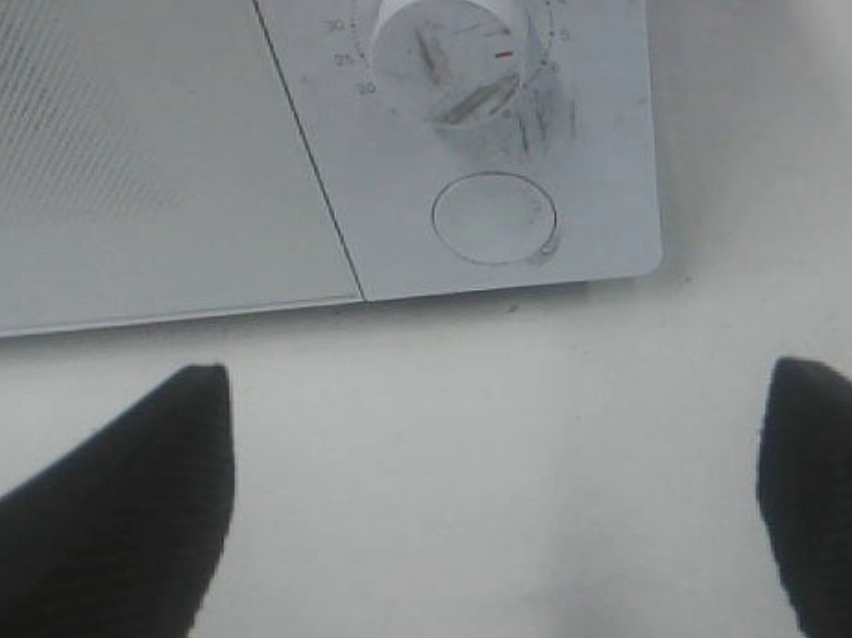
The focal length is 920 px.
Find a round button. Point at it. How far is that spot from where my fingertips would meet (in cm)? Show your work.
Where the fingertips would meet: at (496, 427), depth ≈ 12.0 cm
Round button: at (492, 219), depth ≈ 26.4 cm
Forward = object depth - fingertip depth = 26.4 - 12.0 = 14.4 cm
Right of the fingertips ≈ -0.1 cm
Down from the fingertips ≈ -2.2 cm
Distance = sqrt(forward^2 + right^2 + down^2) = sqrt(14.4^2 + (-0.1)^2 + (-2.2)^2) = 14.6 cm
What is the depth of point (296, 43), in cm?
23.1
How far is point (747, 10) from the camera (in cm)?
42.2
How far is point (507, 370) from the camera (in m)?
0.281
